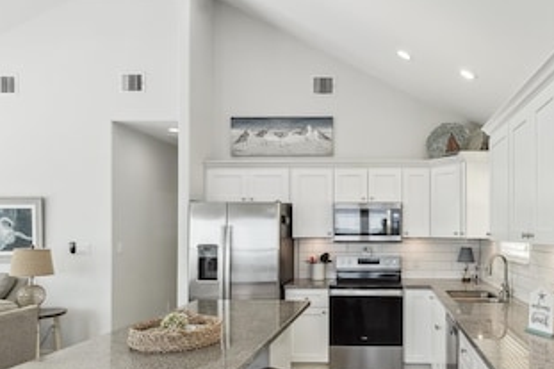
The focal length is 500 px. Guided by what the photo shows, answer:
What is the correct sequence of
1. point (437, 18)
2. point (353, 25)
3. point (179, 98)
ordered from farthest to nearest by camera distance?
point (179, 98) → point (353, 25) → point (437, 18)

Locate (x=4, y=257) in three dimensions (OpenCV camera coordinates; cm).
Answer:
(-293, 86, 631)

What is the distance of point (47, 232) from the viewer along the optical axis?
6221 millimetres

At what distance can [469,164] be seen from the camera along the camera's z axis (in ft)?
15.6

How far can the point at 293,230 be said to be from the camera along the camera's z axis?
5.46 meters

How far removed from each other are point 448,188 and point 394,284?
1.14 meters

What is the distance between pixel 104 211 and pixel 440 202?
146 inches

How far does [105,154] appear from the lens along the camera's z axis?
6.18 metres

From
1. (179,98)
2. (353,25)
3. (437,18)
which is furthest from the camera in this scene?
(179,98)

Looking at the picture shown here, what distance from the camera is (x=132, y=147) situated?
6.65m

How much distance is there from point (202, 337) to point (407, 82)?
3820 mm

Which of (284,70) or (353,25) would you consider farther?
(284,70)

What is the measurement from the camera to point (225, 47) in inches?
246

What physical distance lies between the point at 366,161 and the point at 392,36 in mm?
1520

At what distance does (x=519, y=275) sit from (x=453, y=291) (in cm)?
74

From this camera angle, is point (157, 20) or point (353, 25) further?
point (157, 20)

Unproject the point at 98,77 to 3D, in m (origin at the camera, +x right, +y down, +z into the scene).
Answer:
(-1.88, -1.15, 6.28)

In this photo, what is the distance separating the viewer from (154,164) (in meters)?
7.21

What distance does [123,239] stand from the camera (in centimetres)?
630

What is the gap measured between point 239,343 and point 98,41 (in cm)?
489

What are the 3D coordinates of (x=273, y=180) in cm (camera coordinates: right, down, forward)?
(1, -2, 554)

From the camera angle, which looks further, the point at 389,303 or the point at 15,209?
the point at 15,209

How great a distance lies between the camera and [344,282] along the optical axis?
517 centimetres
